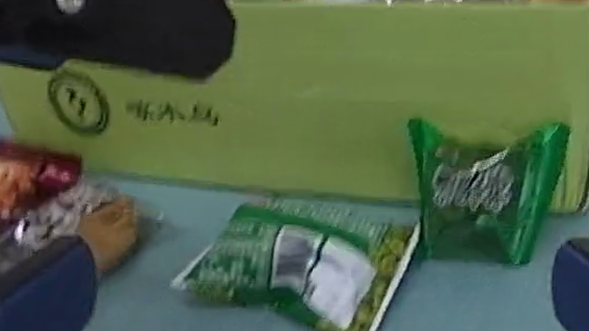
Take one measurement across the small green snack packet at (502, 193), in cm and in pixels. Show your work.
True size ≈ 4.8 cm
Edge pixels: (418, 190), (552, 195)
Apparent size = √((552 − 418)² + (195 − 190)²) = 134 px
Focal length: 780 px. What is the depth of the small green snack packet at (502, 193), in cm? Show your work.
Distance = focal length × true size / apparent size = 780 × 4.8 / 134 = 27.9 cm
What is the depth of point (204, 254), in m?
0.281
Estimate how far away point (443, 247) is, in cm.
27.8
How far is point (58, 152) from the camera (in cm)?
34.7
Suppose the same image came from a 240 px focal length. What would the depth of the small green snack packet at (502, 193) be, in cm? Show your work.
Distance = focal length × true size / apparent size = 240 × 4.8 / 134 = 8.6 cm
